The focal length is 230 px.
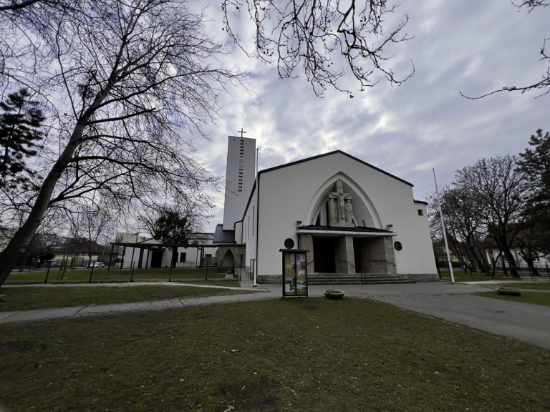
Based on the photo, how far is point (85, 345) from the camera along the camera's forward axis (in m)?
4.30

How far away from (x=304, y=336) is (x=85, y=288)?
11876mm

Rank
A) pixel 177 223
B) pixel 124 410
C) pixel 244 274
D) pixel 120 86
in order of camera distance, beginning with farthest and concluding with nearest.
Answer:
1. pixel 177 223
2. pixel 244 274
3. pixel 120 86
4. pixel 124 410

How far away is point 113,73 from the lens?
495cm

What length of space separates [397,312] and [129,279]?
61.2ft

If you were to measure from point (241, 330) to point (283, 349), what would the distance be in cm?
151

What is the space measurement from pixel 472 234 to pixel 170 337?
34.6 m

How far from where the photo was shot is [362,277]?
1741cm

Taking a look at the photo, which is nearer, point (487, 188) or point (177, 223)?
point (487, 188)

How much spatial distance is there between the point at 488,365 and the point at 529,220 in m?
28.2

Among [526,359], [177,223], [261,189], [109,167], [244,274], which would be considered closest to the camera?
[526,359]

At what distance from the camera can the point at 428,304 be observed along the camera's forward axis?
363 inches

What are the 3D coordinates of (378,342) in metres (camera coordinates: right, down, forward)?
(2.16, 2.84, 4.70)

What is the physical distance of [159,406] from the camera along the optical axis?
2484mm

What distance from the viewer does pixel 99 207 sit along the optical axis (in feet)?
21.4

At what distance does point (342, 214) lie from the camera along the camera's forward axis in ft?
65.9

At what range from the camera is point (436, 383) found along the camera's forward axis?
10.0ft

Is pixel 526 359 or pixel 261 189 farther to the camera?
pixel 261 189

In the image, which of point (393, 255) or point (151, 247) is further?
point (151, 247)

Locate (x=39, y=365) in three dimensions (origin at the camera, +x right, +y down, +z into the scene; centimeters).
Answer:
(-361, 245, 346)

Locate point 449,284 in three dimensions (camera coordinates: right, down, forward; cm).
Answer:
(1307, 588, 1689)

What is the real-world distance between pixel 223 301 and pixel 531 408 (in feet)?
27.3

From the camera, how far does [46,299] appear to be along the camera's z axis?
846 centimetres
